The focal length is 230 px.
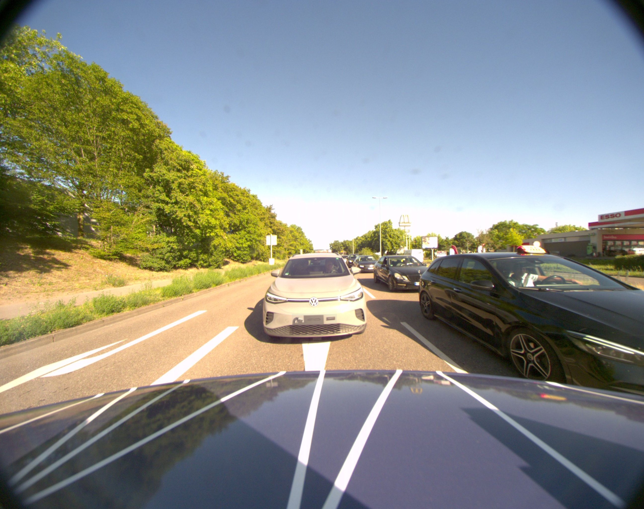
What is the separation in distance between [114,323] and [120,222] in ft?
39.8

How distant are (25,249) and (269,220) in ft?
101

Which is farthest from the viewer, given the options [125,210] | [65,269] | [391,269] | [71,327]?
[125,210]

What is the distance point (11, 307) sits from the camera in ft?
23.0

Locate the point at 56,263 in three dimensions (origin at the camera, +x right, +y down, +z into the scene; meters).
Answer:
(-12.60, 0.30, 10.67)

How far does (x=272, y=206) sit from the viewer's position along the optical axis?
45151 millimetres

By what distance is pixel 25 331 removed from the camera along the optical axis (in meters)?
4.27

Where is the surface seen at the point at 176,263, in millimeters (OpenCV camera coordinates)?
(-10921, 474, 16819)

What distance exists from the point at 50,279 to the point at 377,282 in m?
14.5

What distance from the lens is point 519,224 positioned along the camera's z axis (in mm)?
63193

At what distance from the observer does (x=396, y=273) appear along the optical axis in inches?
362

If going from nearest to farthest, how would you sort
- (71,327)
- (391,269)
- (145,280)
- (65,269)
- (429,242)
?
(71,327)
(391,269)
(65,269)
(145,280)
(429,242)

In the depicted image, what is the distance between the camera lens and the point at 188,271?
696 inches

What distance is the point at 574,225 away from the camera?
66.3 m

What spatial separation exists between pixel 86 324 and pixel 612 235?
57.9m

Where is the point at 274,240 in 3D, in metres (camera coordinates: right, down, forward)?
(-6.05, -2.01, 27.86)

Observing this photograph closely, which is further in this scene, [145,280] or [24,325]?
[145,280]

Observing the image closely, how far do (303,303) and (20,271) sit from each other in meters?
13.0

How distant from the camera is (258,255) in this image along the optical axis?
1500 inches

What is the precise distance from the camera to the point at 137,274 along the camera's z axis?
13380 mm

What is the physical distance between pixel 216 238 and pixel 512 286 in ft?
67.4

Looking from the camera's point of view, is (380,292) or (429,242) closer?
(380,292)

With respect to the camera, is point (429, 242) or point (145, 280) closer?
point (145, 280)
